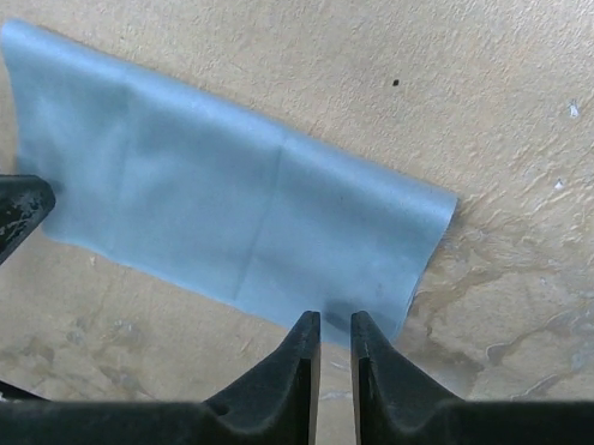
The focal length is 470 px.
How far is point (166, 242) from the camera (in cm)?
16.0
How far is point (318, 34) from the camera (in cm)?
12.7
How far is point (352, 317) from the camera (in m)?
0.147
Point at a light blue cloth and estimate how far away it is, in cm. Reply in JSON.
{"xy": [178, 184], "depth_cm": 15.0}
